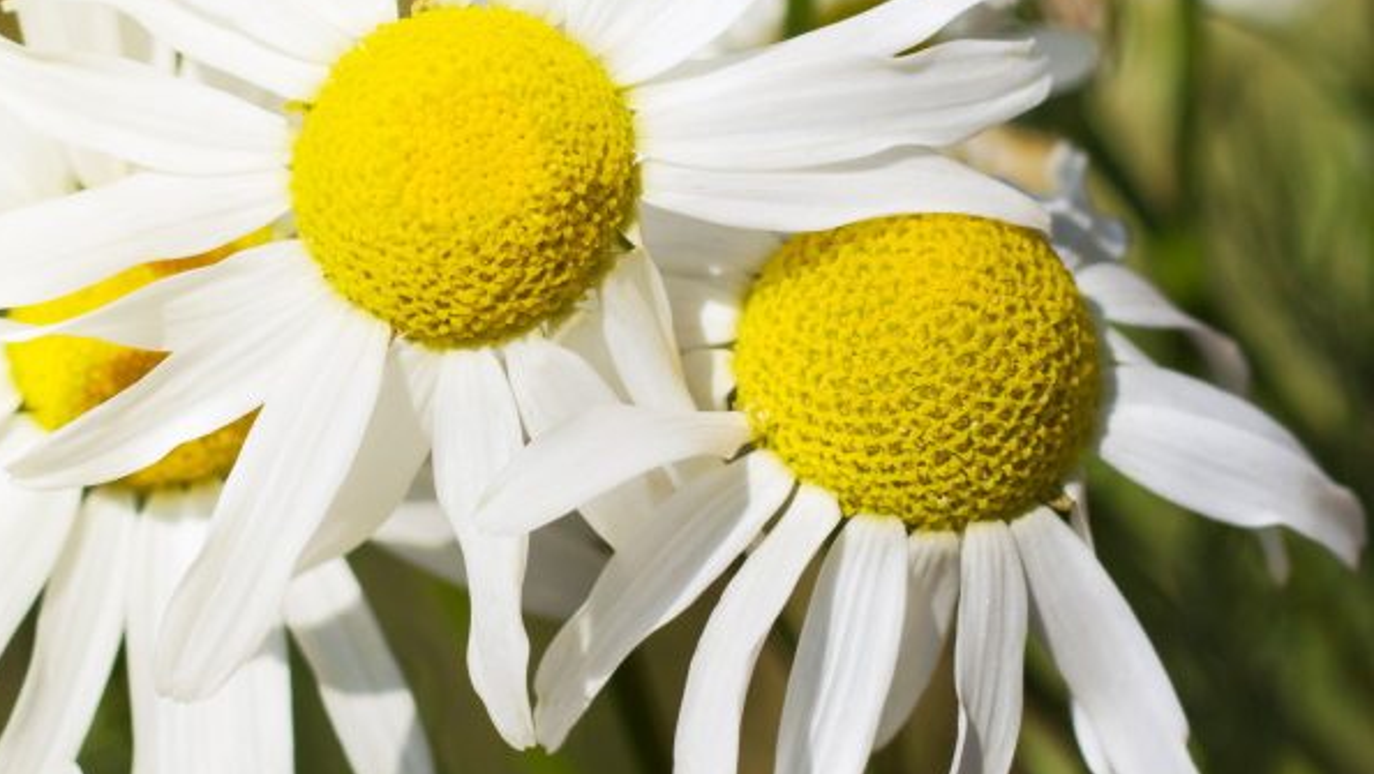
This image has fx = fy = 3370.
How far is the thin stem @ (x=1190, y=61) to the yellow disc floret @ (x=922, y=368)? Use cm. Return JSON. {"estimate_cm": 5.2}
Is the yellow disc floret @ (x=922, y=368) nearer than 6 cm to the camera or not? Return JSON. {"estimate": false}
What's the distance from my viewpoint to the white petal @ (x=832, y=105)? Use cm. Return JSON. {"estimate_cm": 13.3}
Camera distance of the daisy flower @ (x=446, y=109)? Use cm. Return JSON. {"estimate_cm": 13.7}
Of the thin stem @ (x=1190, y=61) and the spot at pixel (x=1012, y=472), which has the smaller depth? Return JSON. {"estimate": "spot at pixel (x=1012, y=472)"}
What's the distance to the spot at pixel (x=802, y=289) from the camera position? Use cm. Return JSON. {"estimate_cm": 13.9}
